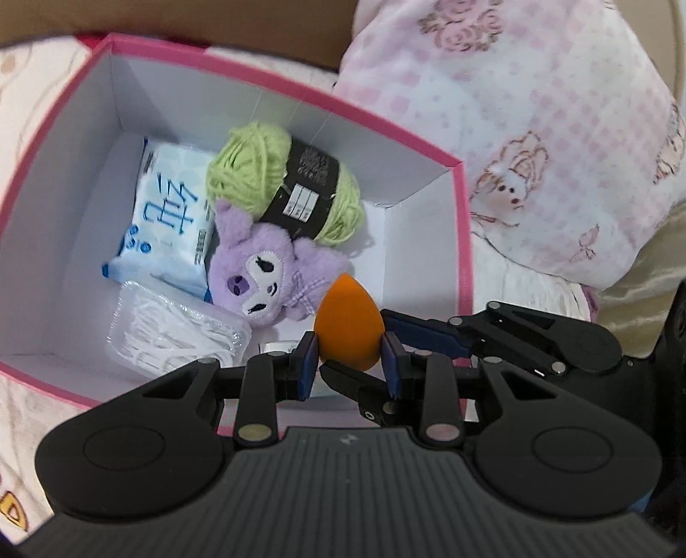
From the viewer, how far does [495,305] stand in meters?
0.169

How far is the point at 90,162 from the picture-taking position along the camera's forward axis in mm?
176

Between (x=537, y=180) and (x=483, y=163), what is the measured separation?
0.092 m

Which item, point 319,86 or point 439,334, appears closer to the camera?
point 439,334

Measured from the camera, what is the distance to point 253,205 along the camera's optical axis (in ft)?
0.645

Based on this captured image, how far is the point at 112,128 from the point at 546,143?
1.414ft

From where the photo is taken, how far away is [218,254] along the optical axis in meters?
0.196

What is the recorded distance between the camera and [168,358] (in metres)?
0.176

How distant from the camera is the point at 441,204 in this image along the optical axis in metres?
0.252

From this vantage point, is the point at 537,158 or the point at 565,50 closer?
the point at 565,50

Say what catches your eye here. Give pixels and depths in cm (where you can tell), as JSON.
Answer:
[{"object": "purple plush", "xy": [268, 270], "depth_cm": 20.6}, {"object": "orange egg-shaped makeup sponge", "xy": [348, 326], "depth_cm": 15.7}, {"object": "blue-white tissue pack", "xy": [169, 214], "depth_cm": 20.5}, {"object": "pink patterned pillow", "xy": [535, 120], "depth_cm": 27.4}, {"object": "clear plastic pack", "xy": [171, 330]}, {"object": "pink box", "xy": [463, 240], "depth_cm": 22.4}]

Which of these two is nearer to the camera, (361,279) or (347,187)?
(347,187)

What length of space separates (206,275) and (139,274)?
0.159 ft

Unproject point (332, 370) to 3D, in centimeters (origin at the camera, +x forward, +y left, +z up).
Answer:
(14.8, 0.6, -5.0)

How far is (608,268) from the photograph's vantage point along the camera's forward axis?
16.78 inches

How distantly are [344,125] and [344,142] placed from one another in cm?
1.9

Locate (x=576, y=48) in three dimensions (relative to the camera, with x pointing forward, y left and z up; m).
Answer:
(0.207, -0.239, 0.225)

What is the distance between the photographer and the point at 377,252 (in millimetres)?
311
